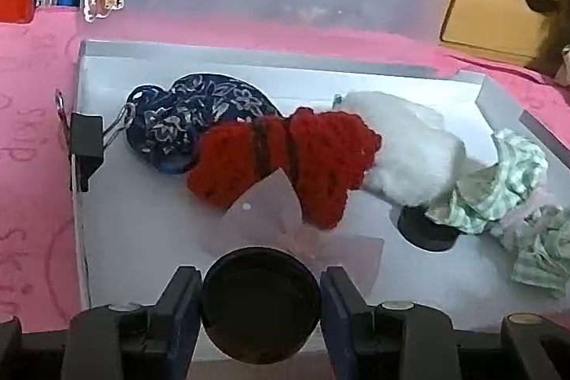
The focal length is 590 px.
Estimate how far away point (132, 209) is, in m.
0.261
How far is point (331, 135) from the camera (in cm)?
27.2
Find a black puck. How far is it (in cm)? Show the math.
Pixel: (259, 309)
Endpoints: (261, 247), (261, 364)
Apparent size = 364 − 247 = 117 px
Actual size ≈ 3.1 cm
Distance from the camera = focal length × actual size / apparent size = 590 × 3.1 / 117 = 15.6 cm
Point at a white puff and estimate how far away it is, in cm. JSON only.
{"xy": [412, 140], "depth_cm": 30.4}
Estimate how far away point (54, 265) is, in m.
0.227
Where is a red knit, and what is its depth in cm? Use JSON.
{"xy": [283, 156], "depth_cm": 26.5}
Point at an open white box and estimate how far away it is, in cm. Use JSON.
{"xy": [565, 164], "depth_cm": 34.9}
